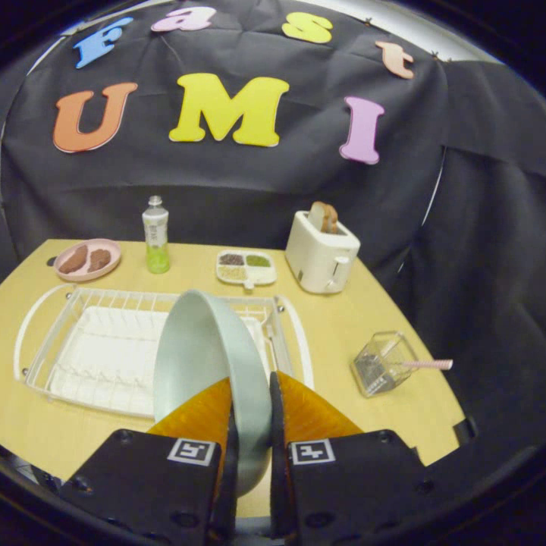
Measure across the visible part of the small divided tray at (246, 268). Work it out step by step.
True size ≈ 16.9 cm
Edge pixels: (215, 267), (276, 272)
Size in the image = √((276 - 215)² + (272 - 267)²) = 61 px
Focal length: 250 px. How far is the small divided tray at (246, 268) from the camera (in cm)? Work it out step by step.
Distance from the camera = focal length × true size / size in the image = 250 × 16.9 / 61 = 69.3 cm
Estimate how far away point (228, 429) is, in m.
0.082
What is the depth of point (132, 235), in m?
0.763
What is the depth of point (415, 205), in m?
0.864
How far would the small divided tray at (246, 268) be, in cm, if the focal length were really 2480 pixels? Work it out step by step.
Distance from the camera = focal length × true size / size in the image = 2480 × 16.9 / 61 = 687.1 cm
